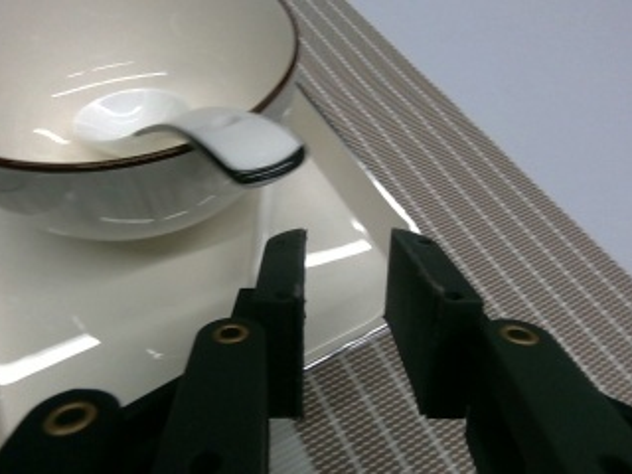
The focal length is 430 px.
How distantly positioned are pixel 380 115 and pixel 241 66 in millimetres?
86

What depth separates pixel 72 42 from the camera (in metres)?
0.161

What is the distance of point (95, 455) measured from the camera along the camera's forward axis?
5.0 centimetres

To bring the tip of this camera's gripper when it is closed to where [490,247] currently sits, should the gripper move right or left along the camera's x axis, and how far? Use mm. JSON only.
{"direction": "right", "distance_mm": 65}

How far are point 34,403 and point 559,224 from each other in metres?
0.212

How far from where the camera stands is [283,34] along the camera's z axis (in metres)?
0.142

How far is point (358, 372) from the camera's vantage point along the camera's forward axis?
0.474ft

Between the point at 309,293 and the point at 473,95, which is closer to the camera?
the point at 309,293

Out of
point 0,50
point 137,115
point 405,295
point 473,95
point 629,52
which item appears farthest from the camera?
point 629,52

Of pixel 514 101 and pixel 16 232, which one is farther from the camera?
pixel 514 101

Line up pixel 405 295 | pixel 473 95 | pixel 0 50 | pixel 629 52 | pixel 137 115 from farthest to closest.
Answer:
pixel 629 52 > pixel 473 95 > pixel 137 115 > pixel 0 50 > pixel 405 295

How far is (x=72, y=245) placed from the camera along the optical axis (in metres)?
0.157

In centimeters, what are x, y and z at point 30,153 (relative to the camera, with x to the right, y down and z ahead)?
(-10.1, -3.0, 14.9)

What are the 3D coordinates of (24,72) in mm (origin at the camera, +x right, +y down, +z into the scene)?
(-104, -59, 151)

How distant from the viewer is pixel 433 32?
0.913 ft

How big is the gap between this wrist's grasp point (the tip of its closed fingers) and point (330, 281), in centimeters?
4.9

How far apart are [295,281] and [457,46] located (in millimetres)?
249

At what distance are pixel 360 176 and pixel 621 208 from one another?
13.1cm

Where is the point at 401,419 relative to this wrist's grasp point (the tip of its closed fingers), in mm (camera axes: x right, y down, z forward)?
(19, 51, 24)

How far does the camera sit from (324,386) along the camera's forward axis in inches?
5.53

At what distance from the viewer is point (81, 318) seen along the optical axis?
142 millimetres

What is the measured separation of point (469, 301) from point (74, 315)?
5.08 inches

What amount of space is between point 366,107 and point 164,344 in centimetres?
15.4

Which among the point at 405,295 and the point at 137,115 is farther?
the point at 137,115

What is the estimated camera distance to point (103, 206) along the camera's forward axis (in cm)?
10.8

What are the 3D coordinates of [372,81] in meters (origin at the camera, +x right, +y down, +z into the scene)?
(0.031, -0.086, 0.239)

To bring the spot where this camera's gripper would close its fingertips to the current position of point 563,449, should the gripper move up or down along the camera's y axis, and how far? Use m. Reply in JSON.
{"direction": "down", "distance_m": 0.016}
